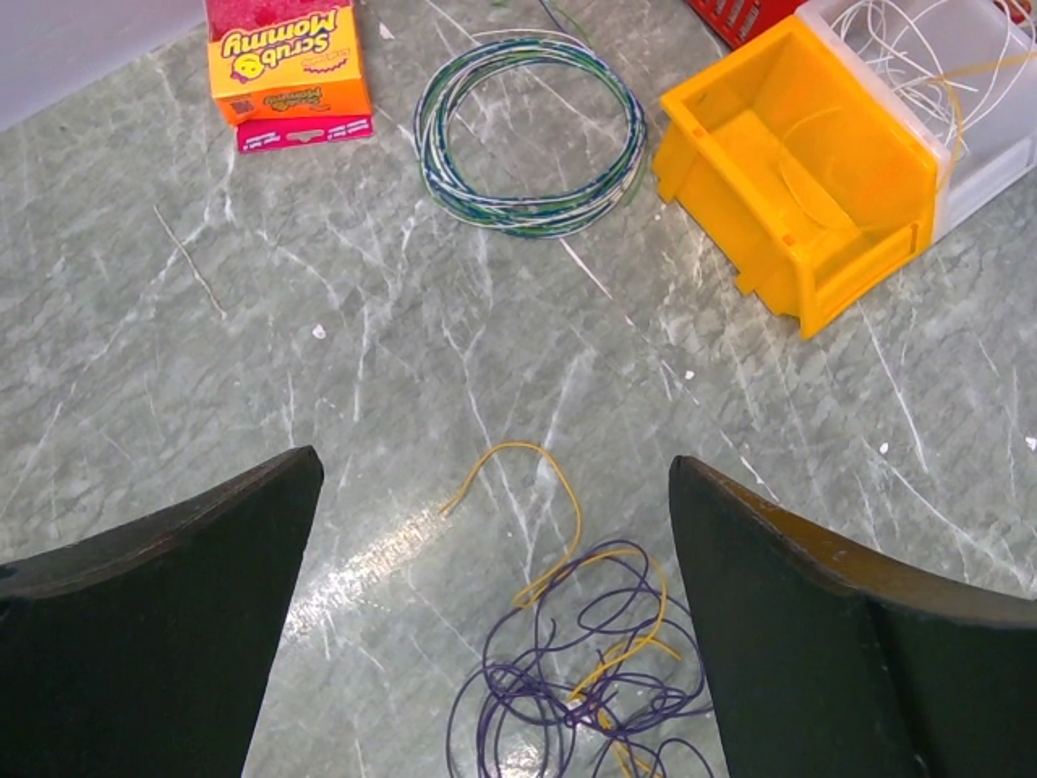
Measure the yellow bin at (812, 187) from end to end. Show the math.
True span ≈ 18.3 cm
Edges: (707, 69), (883, 277)
Span in pixels = √((883 - 707)² + (277 - 69)²) = 272 px
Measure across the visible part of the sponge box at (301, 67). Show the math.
True span ≈ 10.5 cm
Edges: (210, 83), (360, 57)
Span in pixels = √((360 - 210)² + (83 - 57)²) = 152 px
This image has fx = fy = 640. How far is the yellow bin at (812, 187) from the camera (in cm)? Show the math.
Distance from the camera = focal length · true span / span in pixels = 640 · 18.3 / 272 = 43.1 cm
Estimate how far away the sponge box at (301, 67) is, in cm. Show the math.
Distance from the camera = focal length · true span / span in pixels = 640 · 10.5 / 152 = 44.2 cm
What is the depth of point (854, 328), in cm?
45.4
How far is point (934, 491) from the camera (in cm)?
42.8
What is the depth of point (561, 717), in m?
0.39
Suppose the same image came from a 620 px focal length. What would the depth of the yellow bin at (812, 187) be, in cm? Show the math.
Distance from the camera = focal length · true span / span in pixels = 620 · 18.3 / 272 = 41.7 cm
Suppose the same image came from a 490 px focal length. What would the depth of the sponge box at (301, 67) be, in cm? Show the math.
Distance from the camera = focal length · true span / span in pixels = 490 · 10.5 / 152 = 33.8 cm
